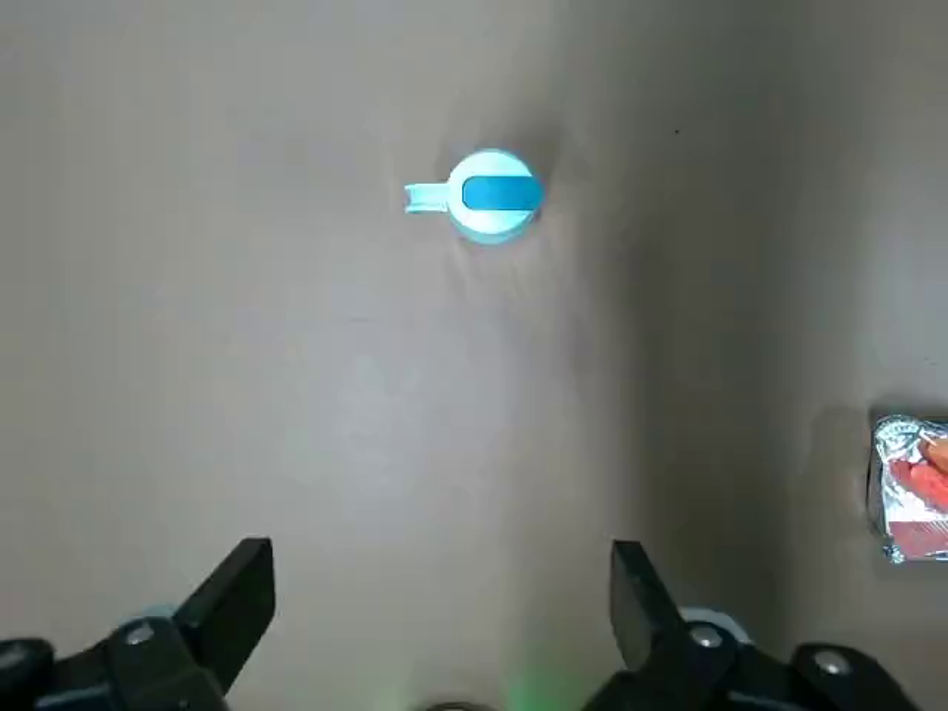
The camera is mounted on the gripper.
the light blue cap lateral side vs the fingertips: right
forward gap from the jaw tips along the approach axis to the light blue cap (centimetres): 24.6
